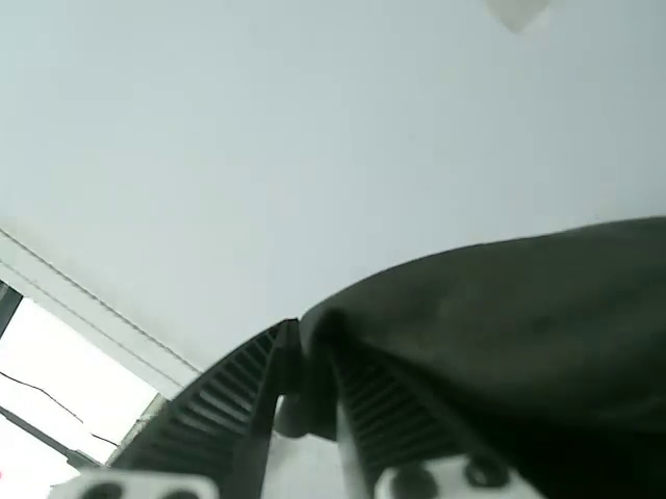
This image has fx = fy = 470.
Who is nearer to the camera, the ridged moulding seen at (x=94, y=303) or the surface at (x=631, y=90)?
The surface at (x=631, y=90).

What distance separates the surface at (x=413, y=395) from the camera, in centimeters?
10.0 cm.

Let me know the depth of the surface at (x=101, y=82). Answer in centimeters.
52.1 cm.

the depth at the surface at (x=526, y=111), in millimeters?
500 mm.

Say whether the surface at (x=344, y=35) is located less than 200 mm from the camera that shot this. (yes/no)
No.

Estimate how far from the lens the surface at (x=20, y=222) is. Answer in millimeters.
584 mm.

